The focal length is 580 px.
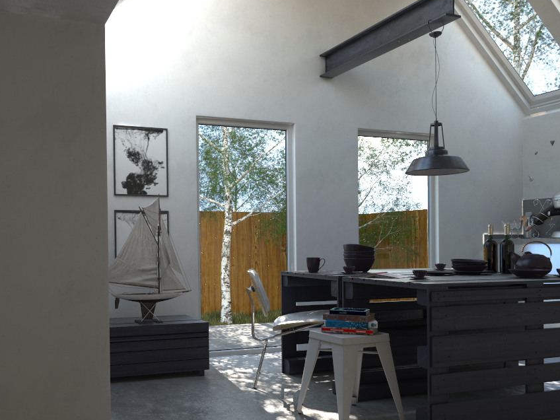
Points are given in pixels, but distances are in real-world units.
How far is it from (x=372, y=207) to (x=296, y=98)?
1.33m

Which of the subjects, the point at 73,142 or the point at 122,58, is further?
the point at 122,58

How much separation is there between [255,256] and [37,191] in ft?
9.42

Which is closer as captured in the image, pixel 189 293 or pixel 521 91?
pixel 189 293

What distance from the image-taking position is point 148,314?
14.0 ft

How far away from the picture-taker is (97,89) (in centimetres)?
288

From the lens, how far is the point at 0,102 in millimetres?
2647

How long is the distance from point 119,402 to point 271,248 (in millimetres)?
2340

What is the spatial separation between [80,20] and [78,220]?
1002mm

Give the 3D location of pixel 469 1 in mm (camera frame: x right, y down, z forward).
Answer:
(1902, -2091, 6395)

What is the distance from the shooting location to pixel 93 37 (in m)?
2.89

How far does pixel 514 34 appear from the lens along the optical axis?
639 centimetres

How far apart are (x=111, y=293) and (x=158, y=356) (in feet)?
2.60

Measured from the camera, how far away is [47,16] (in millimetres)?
2775

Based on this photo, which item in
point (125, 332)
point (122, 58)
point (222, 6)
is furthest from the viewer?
point (222, 6)

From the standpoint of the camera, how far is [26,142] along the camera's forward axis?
2692mm

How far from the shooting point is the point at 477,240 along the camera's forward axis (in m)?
6.53

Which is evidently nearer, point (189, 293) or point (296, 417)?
point (296, 417)

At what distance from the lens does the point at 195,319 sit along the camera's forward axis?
450 cm

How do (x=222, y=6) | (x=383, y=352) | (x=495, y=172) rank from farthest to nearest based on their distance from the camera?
1. (x=495, y=172)
2. (x=222, y=6)
3. (x=383, y=352)

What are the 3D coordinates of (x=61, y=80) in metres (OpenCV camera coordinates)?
(-1.07, -0.65, 2.79)

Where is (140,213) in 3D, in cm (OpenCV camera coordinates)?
(-105, 2, 430)

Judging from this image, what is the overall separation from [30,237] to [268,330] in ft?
10.1
